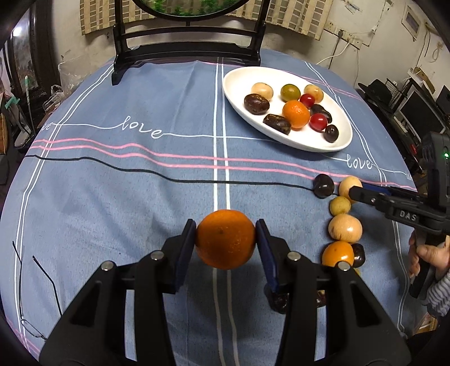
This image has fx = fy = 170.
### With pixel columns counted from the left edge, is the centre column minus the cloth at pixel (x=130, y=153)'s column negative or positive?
Positive

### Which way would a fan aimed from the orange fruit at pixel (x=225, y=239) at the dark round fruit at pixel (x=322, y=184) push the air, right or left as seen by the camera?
Right

